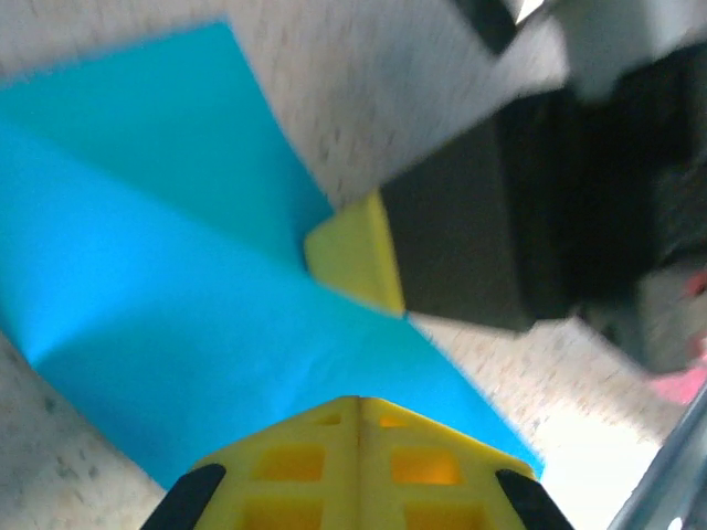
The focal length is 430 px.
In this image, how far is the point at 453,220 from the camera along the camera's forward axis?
0.365 ft

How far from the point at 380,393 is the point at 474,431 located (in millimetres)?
51

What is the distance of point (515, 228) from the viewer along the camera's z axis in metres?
0.112

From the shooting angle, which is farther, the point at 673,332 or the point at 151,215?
the point at 151,215

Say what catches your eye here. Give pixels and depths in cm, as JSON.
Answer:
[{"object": "cyan sheet", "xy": [166, 298], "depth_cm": 12.3}]

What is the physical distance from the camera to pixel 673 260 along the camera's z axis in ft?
0.282

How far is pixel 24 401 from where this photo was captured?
0.348ft

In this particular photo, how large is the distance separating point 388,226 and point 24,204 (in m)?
0.092

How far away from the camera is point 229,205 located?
13.5 centimetres

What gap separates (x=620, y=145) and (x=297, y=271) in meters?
0.098

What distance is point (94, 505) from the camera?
0.112 meters

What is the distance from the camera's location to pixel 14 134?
0.348 ft

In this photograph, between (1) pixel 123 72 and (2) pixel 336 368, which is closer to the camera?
(1) pixel 123 72

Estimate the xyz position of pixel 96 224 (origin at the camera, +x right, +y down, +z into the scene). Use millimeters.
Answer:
(-69, -11, 114)

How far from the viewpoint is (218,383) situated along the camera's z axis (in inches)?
5.09

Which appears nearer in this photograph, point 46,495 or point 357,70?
point 46,495

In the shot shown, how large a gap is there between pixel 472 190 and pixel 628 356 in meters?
0.053

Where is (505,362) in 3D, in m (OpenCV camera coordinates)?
(0.069, 0.044, 0.194)
